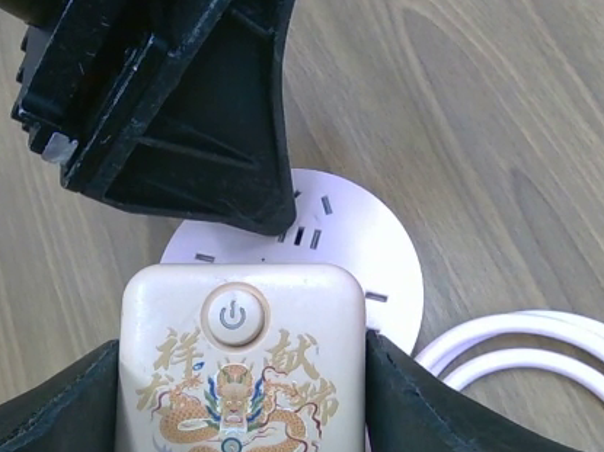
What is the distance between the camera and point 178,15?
0.436 ft

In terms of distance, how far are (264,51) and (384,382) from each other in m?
0.09

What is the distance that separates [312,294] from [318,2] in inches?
7.99

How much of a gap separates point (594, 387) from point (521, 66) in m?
0.14

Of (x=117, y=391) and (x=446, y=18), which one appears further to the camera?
(x=446, y=18)

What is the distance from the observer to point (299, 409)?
0.402 feet

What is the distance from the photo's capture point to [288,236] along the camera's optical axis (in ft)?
0.71

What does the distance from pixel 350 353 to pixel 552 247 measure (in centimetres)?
13.8

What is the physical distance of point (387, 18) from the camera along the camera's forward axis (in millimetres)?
282

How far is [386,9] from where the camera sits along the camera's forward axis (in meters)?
0.28

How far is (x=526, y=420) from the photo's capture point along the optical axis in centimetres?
20.9

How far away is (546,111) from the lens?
25.3 centimetres

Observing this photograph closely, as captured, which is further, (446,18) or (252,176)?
(446,18)

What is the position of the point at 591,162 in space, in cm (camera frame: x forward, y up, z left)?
(24.3, 2.5, -11.7)

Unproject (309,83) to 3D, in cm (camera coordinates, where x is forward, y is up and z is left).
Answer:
(27.4, 6.6, -0.3)

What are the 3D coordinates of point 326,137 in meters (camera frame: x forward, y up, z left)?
(0.263, 0.039, -0.011)

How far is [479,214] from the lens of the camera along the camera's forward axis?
240mm

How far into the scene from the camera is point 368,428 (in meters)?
0.14

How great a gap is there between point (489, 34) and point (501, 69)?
1.9 centimetres

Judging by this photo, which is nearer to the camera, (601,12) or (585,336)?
(585,336)

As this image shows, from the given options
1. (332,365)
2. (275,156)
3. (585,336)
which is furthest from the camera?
(585,336)

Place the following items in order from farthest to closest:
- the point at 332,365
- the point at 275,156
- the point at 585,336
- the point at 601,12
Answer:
the point at 601,12 → the point at 585,336 → the point at 275,156 → the point at 332,365

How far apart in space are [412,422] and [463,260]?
14.5cm
